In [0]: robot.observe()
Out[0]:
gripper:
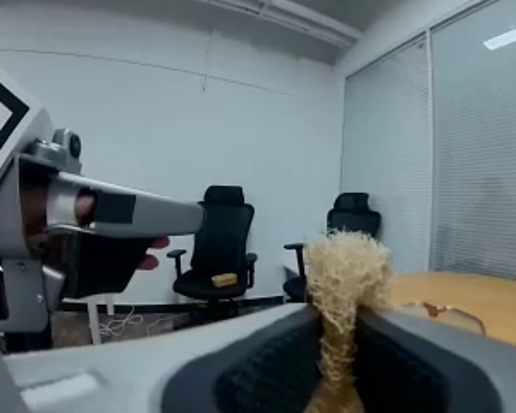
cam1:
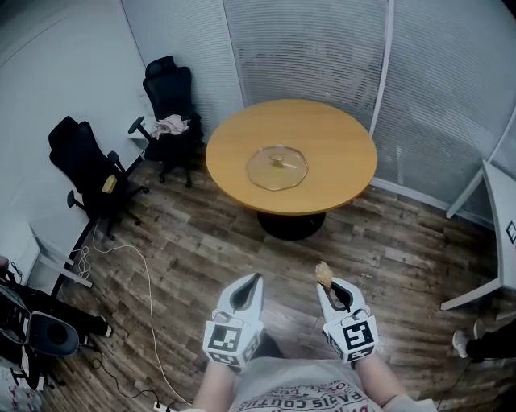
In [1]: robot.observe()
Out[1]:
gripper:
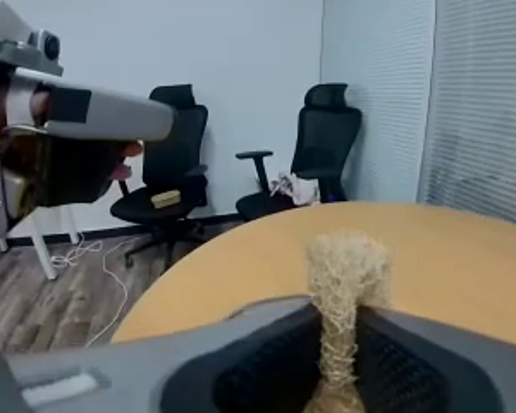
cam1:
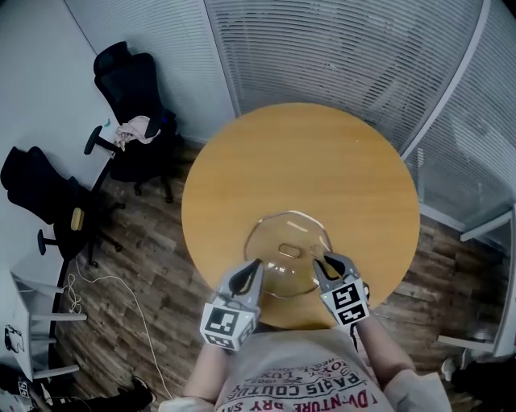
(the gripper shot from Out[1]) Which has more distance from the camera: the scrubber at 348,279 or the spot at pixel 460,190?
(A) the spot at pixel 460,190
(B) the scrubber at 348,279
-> A
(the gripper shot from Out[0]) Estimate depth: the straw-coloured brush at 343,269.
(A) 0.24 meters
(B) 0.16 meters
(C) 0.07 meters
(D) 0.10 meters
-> D
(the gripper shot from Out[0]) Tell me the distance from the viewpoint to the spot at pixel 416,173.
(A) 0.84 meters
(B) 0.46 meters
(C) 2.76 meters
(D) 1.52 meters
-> D
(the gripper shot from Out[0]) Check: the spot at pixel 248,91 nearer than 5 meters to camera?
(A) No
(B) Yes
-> B
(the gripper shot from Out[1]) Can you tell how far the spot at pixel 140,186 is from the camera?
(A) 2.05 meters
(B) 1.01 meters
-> A
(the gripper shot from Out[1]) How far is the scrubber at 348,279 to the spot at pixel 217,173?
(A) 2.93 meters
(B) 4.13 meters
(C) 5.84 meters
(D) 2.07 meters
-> D
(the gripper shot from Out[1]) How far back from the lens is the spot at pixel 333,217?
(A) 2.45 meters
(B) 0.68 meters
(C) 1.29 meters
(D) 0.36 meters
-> B
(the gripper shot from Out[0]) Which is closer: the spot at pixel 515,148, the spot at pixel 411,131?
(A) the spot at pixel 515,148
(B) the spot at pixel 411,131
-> A
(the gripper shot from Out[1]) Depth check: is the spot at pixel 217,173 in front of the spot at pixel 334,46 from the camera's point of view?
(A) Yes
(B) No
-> B
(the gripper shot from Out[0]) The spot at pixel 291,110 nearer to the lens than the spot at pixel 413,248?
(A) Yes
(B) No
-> B
